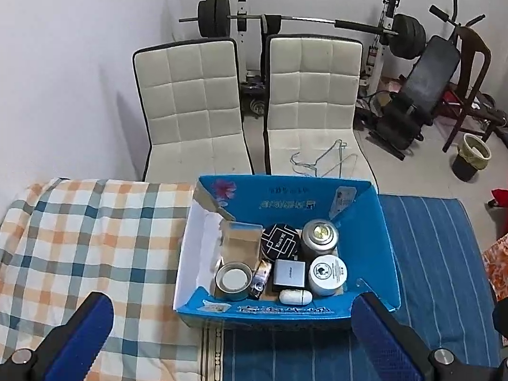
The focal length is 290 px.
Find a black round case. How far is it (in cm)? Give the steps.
Pixel: (281, 242)
Edges: (279, 223), (281, 259)
Span in pixels = √((281 − 279)² + (259 − 223)²) = 36 px
Actual span ≈ 7.0 cm
Distance = focal length × actual span / span in pixels = 290 × 7.0 / 36 = 56.4 cm
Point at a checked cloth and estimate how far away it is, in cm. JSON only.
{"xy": [86, 247], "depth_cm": 57.0}
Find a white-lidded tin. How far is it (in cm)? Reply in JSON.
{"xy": [329, 273], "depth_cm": 47.4}
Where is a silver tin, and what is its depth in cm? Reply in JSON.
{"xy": [319, 235], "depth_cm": 50.1}
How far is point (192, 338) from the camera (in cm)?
46.3
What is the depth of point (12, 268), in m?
0.52
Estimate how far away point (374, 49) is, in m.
1.67
